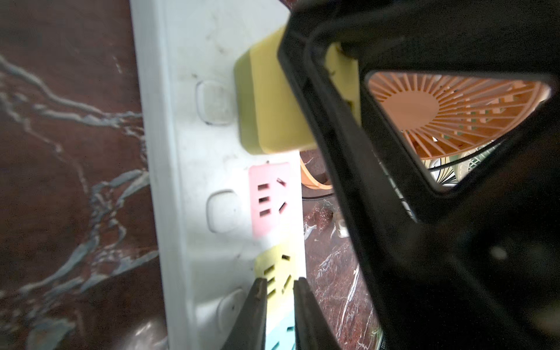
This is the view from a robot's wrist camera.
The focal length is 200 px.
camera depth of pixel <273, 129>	3 inches
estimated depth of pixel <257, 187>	4 inches
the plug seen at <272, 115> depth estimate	3 inches
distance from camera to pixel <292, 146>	3 inches
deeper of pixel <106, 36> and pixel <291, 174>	pixel <291, 174>
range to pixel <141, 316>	3 inches
